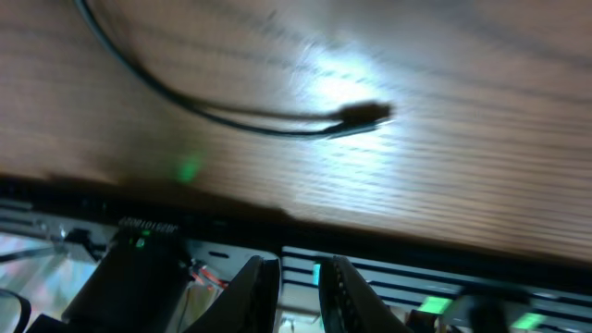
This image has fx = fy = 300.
how far is the point at (314, 85) from the point at (474, 198) in real life
(Unit: mm) Approximately 116 millimetres.
How far away from the viewer does the point at (241, 140) sit, in mm? Approximately 178 millimetres.
Which is nearer to us in this shot, the point at (425, 228) or the point at (381, 155)? The point at (381, 155).
Let me know the depth of the point at (474, 198). (Unit: mm) Approximately 176 millimetres.
So how far away from us is the point at (172, 45) in this picture, in mm? Approximately 146 millimetres.
